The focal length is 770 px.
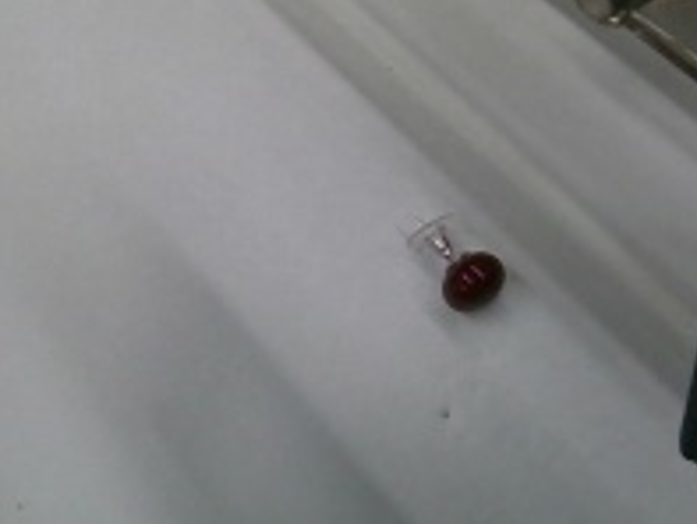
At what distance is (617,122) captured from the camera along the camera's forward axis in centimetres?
15.1

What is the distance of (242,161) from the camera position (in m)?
0.153

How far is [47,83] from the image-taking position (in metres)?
0.161

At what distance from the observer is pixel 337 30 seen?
160 mm

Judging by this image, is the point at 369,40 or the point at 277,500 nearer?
the point at 277,500

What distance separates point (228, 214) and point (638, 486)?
3.35 inches

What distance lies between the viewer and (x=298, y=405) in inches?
5.45

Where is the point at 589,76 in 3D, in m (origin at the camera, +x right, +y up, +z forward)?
(0.045, 0.036, 0.154)

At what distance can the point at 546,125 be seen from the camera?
151 millimetres

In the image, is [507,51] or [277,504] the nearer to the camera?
[277,504]

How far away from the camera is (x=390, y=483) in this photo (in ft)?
0.440

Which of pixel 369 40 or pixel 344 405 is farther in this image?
pixel 369 40

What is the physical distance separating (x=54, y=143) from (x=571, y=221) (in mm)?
104

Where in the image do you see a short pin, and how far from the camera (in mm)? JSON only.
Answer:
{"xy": [468, 281], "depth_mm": 137}

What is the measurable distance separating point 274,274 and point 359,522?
46 millimetres

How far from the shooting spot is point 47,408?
0.140 meters

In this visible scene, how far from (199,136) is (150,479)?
6.8 cm

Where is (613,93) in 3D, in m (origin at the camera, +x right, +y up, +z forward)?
(0.049, 0.032, 0.152)
